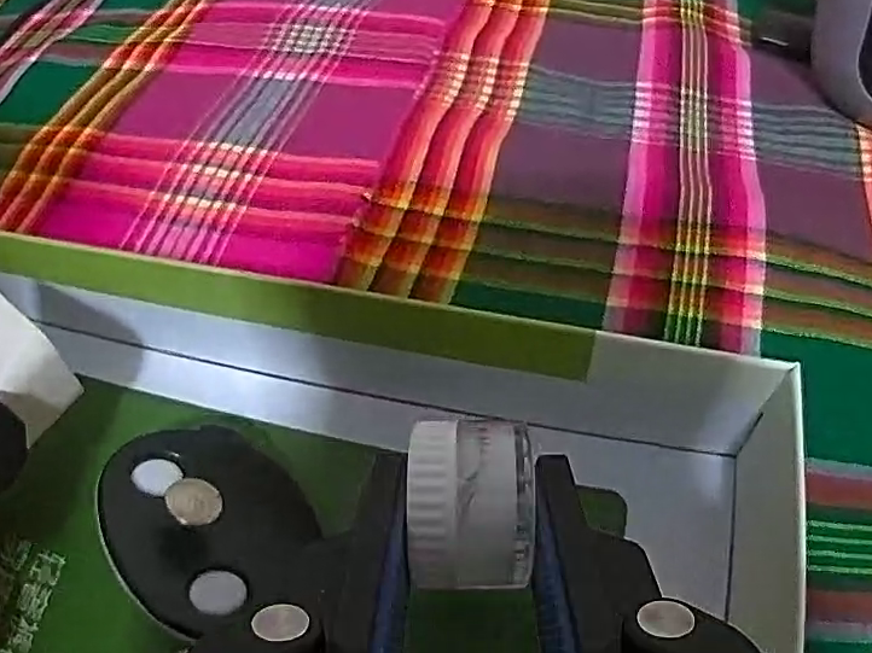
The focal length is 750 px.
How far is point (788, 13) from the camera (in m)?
0.26
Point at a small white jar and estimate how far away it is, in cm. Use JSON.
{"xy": [470, 503], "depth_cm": 10.1}
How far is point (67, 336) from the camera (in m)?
0.17
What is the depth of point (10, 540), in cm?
13.4
